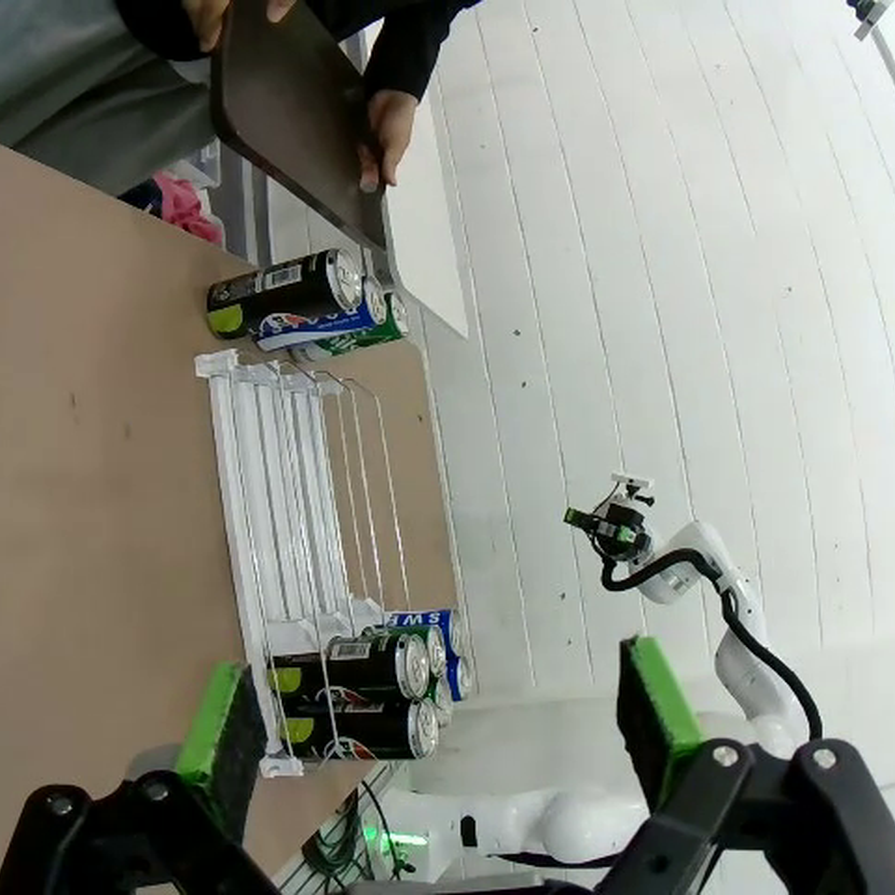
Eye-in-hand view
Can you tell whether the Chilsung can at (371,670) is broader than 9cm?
Nope
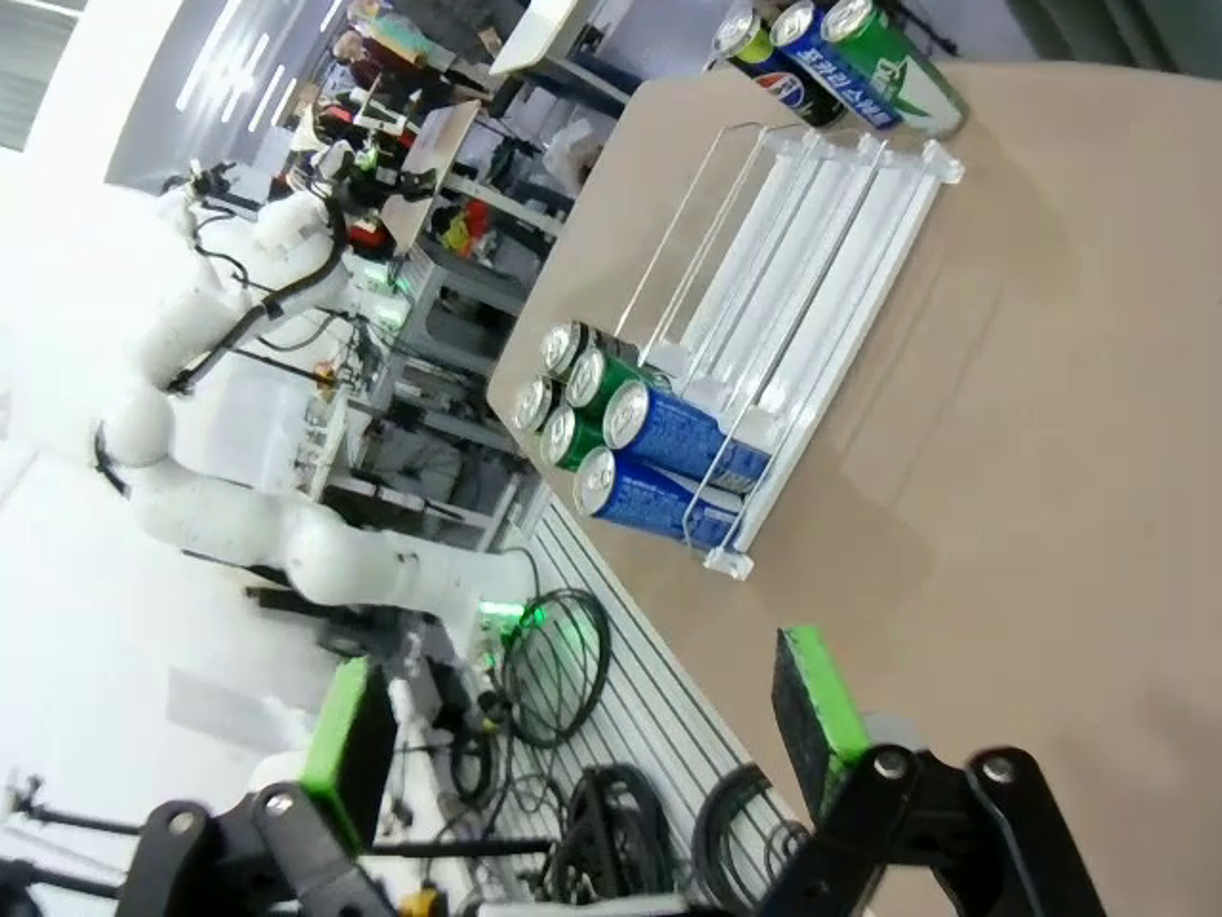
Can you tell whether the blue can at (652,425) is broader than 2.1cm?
Yep
